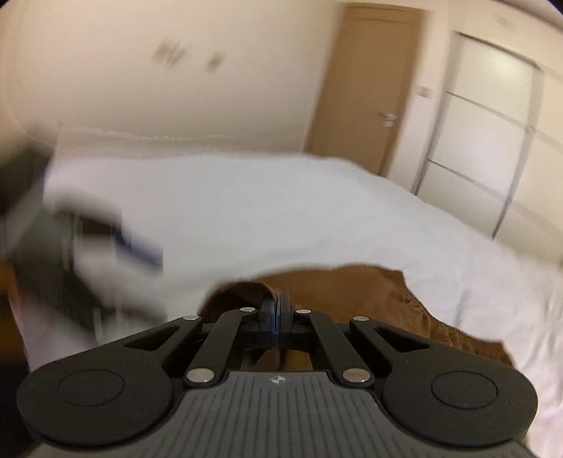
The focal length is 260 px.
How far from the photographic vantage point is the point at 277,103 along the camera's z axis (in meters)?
2.021

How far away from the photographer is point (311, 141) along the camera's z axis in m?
2.372

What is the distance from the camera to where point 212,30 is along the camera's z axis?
1250mm

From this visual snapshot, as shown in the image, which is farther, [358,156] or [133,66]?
[358,156]

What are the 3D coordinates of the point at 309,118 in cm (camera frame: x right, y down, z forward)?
(26.4, -122.6, 239.2)

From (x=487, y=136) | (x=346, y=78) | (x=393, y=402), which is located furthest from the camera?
(x=346, y=78)

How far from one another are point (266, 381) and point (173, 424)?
0.080 ft

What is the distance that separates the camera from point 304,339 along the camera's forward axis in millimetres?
91

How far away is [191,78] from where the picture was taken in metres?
1.387

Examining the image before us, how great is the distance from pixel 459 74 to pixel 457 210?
1.101 meters

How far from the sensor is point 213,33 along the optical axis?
1263 mm

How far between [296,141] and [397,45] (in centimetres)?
135.6

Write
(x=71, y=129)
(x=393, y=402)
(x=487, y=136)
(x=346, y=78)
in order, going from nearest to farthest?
(x=393, y=402), (x=71, y=129), (x=487, y=136), (x=346, y=78)

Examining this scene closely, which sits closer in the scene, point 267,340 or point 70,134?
point 267,340

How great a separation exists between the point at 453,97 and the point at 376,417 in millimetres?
2264

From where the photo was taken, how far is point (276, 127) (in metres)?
2.176

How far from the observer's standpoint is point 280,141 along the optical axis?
2.313 metres

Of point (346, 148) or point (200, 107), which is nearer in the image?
point (200, 107)

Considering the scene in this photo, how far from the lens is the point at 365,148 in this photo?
2070mm

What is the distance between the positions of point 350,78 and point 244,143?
3.667ft

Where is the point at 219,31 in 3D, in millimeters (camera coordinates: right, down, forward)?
(-415, -1383, 1283)

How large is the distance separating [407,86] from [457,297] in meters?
1.984

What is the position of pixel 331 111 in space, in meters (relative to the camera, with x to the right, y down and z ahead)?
(0.442, -1.189, 2.166)
